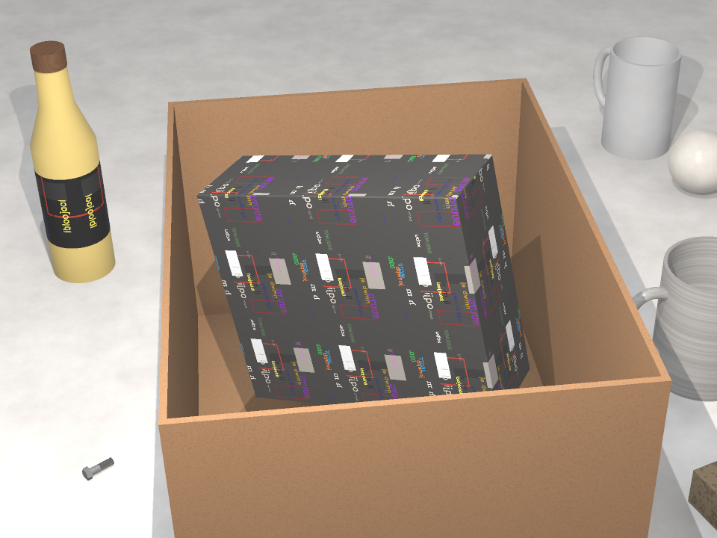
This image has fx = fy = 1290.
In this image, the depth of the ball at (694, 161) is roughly 1.30 m.
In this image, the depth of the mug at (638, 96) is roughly 1.36 m.
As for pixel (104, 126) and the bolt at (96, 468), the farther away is pixel (104, 126).
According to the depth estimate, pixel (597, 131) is 1.46 m from the camera.
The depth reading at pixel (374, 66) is 1.60 m.
